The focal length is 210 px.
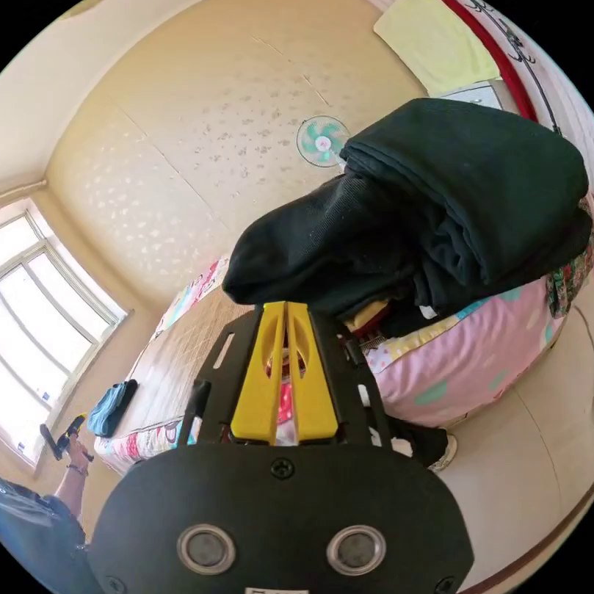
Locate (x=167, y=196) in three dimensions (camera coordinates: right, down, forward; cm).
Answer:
(-111.6, -90.7, 146.9)

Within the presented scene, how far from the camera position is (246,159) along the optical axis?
55.33 inches

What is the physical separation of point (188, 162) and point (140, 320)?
165.9 centimetres

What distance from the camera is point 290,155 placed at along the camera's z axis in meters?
1.419

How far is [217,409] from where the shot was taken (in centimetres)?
6.0

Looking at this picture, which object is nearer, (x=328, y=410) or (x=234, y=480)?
(x=234, y=480)

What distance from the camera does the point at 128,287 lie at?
6.036ft

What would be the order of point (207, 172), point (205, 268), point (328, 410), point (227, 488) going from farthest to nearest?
1. point (205, 268)
2. point (207, 172)
3. point (328, 410)
4. point (227, 488)

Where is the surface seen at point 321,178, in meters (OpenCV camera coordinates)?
(0.211, -0.965, 1.531)

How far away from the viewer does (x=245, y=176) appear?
1479 mm

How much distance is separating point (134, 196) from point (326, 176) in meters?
1.726

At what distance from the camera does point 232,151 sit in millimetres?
1355

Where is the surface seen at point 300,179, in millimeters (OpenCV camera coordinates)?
(44, -948, 1528)

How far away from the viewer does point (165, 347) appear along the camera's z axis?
1.161m

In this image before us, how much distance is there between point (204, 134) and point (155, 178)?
1.895ft

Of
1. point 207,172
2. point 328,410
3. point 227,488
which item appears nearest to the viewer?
point 227,488

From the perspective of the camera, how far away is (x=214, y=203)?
1564mm

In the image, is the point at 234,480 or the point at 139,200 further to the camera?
the point at 139,200

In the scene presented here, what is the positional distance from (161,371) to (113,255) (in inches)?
66.01

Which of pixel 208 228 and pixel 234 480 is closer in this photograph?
pixel 234 480

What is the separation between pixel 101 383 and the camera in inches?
44.80

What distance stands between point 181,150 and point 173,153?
0.251ft

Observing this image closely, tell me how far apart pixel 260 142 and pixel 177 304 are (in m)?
1.574
